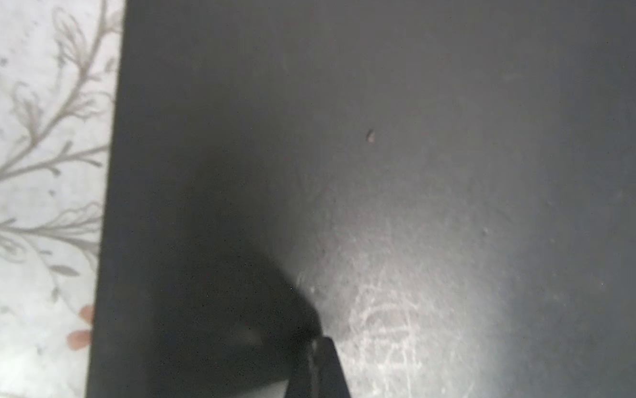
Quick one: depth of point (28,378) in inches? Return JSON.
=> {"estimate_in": 3.3}
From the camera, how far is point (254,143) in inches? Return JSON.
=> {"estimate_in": 3.2}
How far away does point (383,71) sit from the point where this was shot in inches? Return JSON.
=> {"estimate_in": 3.3}
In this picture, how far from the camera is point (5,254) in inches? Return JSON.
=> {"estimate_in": 3.1}
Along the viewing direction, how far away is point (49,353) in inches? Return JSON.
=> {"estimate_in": 3.3}
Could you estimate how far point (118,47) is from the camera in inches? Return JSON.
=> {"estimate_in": 2.9}
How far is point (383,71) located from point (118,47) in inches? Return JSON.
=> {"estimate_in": 2.6}
